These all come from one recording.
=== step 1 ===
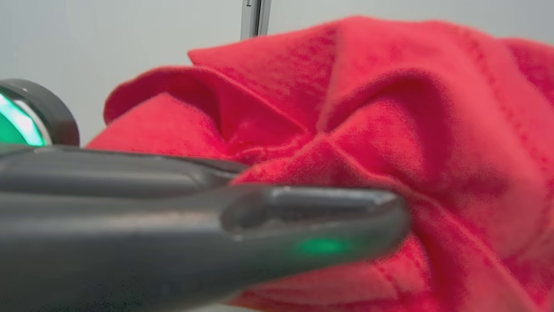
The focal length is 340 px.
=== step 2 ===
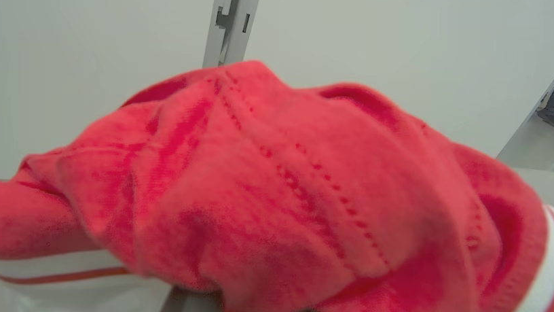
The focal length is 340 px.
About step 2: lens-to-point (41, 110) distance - 599 millimeters
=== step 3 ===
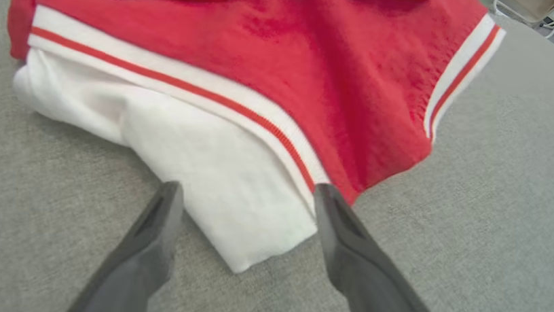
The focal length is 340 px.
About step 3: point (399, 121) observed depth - 139 millimeters
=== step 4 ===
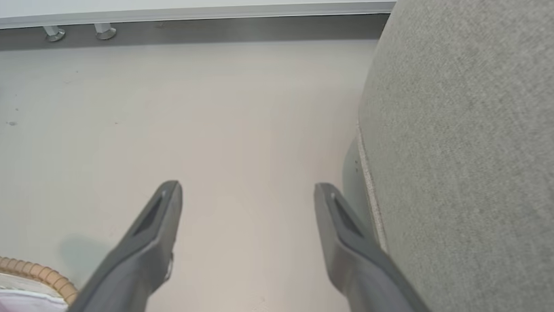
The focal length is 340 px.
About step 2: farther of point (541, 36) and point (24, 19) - point (541, 36)
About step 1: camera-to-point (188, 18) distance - 577 millimeters
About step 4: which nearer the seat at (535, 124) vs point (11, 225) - the seat at (535, 124)
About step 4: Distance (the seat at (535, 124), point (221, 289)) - 313 millimeters
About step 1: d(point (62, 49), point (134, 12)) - 122 millimeters
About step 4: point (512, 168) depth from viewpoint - 142 millimeters
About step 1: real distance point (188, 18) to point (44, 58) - 244 millimeters
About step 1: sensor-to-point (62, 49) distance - 465 millimeters
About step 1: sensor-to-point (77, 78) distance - 482 millimeters
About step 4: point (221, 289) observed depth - 355 millimeters
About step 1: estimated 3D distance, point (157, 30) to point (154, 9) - 35 millimeters
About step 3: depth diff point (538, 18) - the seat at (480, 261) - 2543 millimeters
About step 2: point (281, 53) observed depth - 719 millimeters
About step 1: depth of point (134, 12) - 496 millimeters
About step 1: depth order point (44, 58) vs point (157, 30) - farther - point (157, 30)
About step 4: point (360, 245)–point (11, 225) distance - 475 millimeters
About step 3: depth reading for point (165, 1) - 146 millimeters
